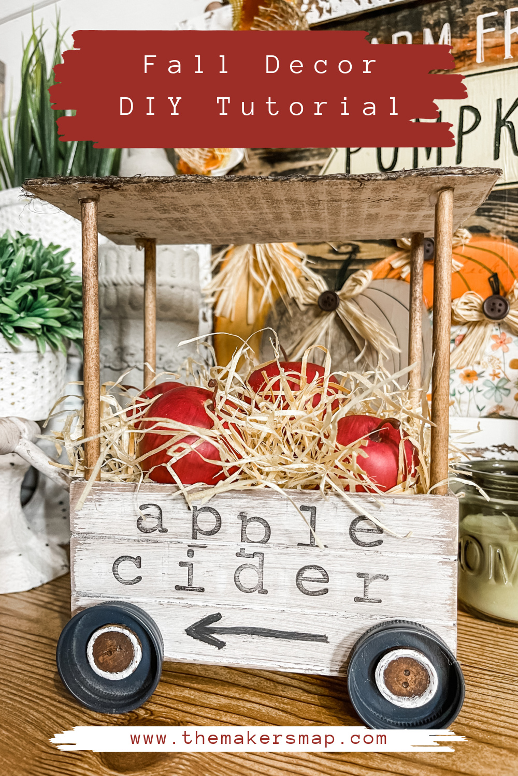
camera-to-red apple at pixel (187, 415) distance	16 inches.
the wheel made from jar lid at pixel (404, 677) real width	3 inches.
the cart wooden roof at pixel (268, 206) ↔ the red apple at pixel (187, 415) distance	6 inches.
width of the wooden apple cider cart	12 inches.
